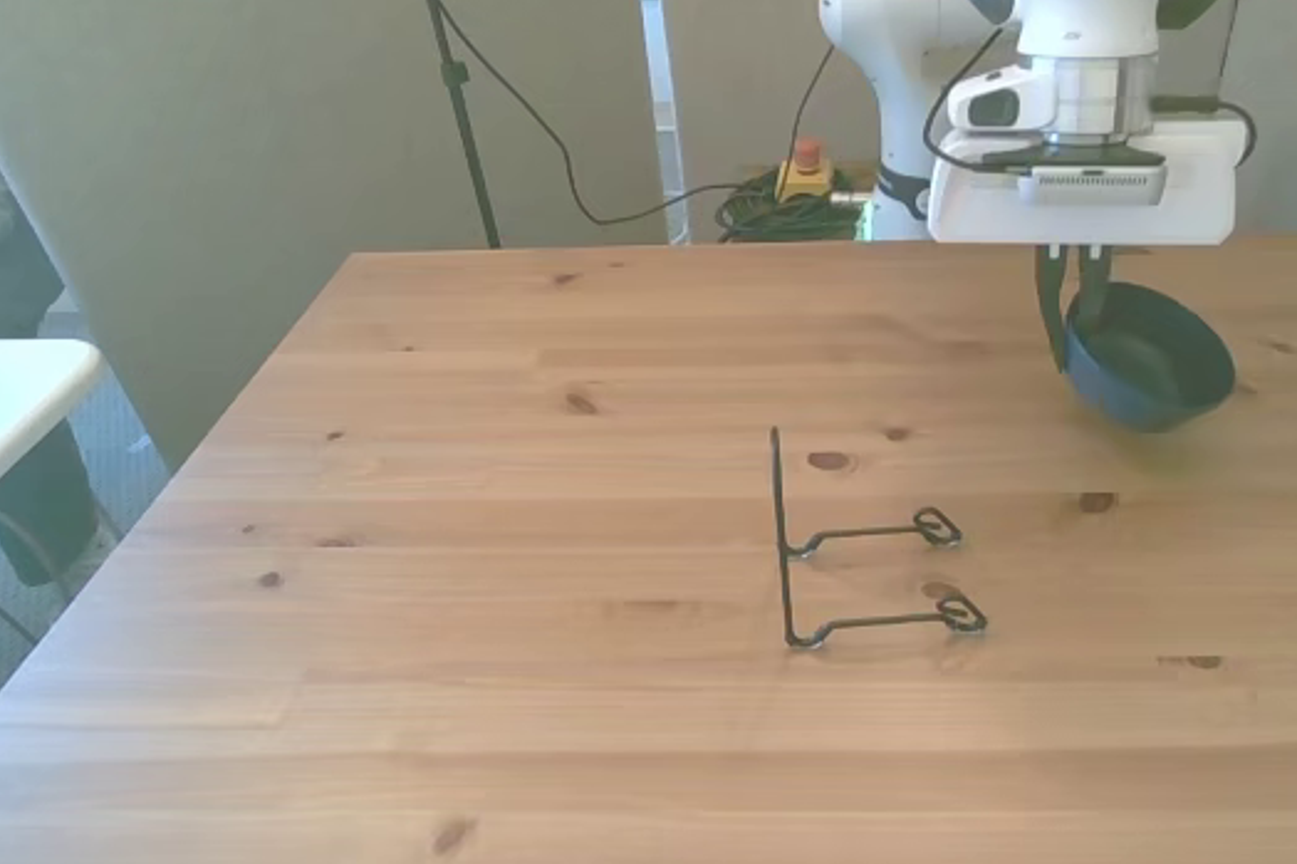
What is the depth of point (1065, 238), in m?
0.646
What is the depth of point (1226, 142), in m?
0.607
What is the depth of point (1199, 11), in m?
0.659
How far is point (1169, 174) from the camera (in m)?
0.621
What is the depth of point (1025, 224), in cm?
64.6
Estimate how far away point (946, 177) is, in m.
0.639
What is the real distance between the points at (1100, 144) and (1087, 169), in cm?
2.3
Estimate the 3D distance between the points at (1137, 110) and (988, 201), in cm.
10.7
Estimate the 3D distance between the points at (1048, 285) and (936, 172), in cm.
11.4
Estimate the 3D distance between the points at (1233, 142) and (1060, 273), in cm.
13.5
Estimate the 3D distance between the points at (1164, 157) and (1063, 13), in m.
0.116
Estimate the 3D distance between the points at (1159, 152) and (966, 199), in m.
0.123
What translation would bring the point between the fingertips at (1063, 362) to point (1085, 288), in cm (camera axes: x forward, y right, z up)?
-3.5, 0.5, 5.2
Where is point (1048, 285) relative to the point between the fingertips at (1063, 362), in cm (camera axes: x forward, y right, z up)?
-3.1, -1.9, 5.4
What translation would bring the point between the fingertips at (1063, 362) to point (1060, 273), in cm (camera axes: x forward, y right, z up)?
-3.6, -1.2, 6.3
